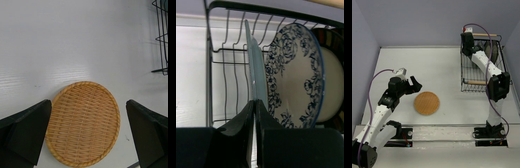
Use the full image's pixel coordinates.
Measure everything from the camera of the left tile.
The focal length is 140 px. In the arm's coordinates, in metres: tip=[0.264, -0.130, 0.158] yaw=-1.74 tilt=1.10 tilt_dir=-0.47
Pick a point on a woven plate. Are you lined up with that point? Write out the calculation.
Woven plate: pixel (83, 122)
Going straight down, the gripper lands at: (58, 102)
Offset right in the picture ≈ 0.057 m
Offset up in the picture ≈ -0.042 m
Picture right, in the arm's axes = (cos(yaw), sin(yaw)) = (cos(-1.74), sin(-1.74)) = (-0.168, -0.986)
Picture up, in the arm's axes = (-sin(yaw), cos(yaw)) = (0.986, -0.168)
Move = offset right × picture right + offset up × picture up = 0.057 × (-0.168, -0.986) + (-0.042) × (0.986, -0.168) = (-0.051, -0.049) m
Goal = tip + move = (0.264, -0.130) + (-0.051, -0.049) = (0.213, -0.179) m
Length of the move = √((-0.051)² + (-0.049)²) = 0.071 m
Lined up (within 0.02 m)? 0.071 ≥ 0.02, so no
